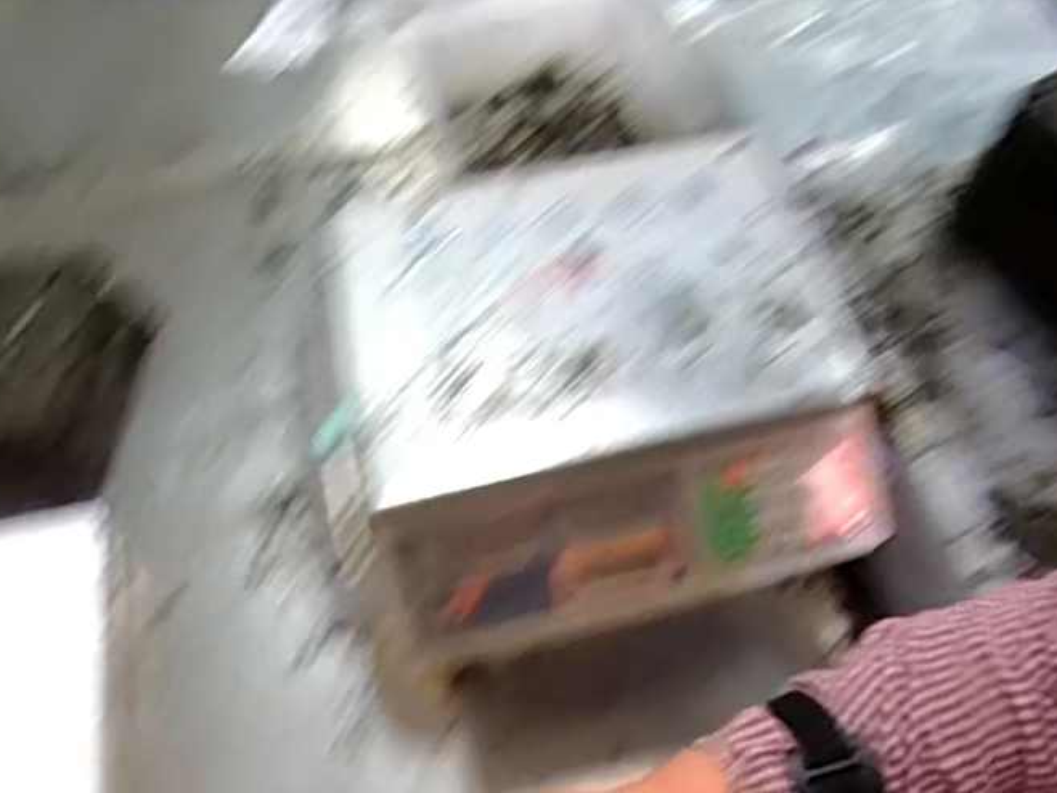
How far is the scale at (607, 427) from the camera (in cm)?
62.2
